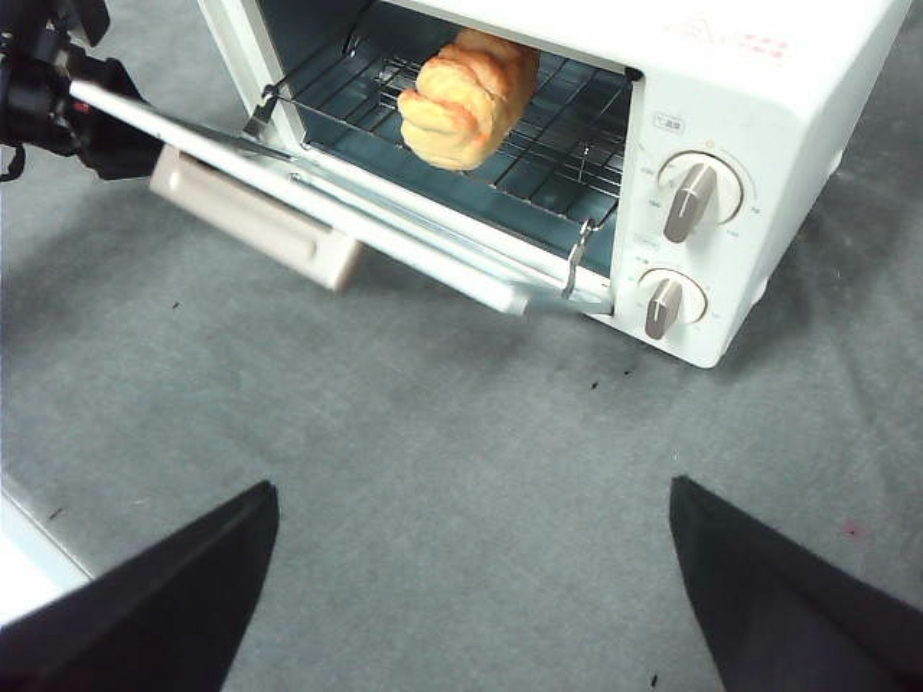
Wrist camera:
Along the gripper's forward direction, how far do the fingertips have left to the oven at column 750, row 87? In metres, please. Roughly 0.15 m.
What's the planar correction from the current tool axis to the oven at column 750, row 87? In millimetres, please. It's 100 mm to the right and 73 mm up.
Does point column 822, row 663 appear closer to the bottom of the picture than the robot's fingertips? Yes.
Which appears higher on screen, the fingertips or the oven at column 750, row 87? In the photo, the oven at column 750, row 87 appears higher than the fingertips.
